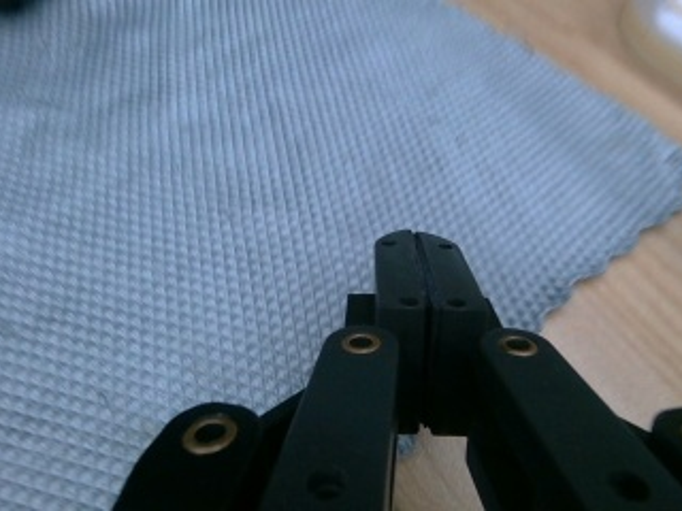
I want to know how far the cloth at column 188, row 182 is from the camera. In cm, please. 13.9 cm.
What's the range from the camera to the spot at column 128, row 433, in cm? 9.7 cm.
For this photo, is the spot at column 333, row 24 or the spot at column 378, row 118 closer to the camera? The spot at column 378, row 118.
